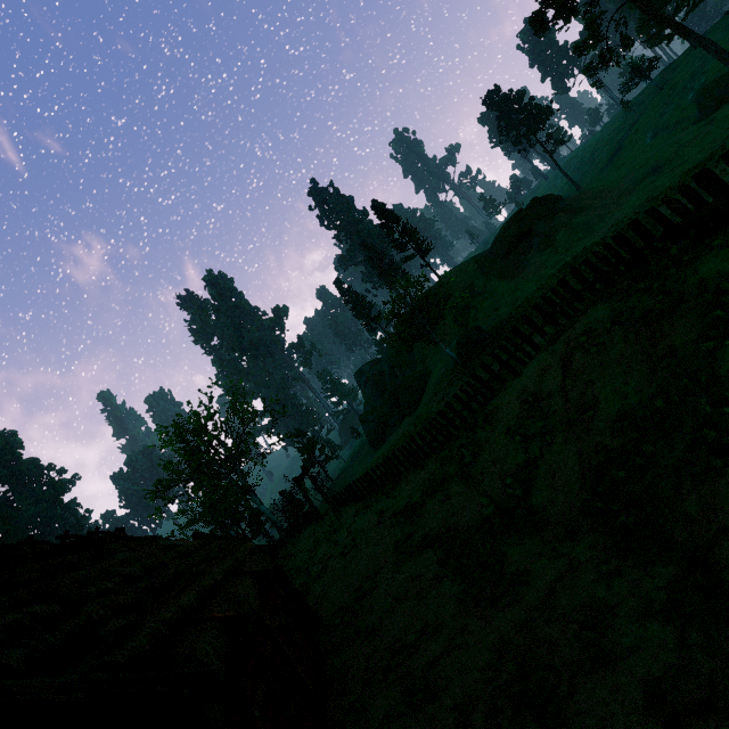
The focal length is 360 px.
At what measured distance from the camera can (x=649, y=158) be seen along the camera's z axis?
40.2 meters

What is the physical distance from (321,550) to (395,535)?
852 cm

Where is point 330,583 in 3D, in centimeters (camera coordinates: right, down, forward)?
(-157, 1026, 1706)

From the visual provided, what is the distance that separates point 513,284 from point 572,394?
36131 millimetres

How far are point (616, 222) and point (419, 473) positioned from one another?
29270 mm

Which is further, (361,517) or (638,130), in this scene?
(638,130)

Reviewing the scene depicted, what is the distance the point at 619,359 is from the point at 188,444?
34.8 metres

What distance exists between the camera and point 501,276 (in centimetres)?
4362

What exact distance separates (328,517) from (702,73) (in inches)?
2748

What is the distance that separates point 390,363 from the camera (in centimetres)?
5978

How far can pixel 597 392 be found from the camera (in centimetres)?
812

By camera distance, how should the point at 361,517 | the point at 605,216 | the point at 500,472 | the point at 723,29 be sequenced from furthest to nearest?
the point at 723,29 → the point at 605,216 → the point at 361,517 → the point at 500,472

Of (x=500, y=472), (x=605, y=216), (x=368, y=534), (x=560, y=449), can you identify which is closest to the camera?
(x=560, y=449)

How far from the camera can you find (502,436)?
38.5 feet

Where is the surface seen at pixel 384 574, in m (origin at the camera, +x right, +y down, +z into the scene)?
(0.75, 7.92, 13.73)

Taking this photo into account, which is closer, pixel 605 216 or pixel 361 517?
pixel 361 517

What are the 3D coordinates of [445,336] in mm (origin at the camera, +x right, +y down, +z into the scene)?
(10774, -3692, 48219)

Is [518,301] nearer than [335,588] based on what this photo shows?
No

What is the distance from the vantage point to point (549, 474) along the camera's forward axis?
927 centimetres

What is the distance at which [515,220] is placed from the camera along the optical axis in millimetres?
44281

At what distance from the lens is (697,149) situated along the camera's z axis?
1227 inches

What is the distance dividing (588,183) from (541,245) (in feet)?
109

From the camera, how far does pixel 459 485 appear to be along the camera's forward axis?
1346 cm
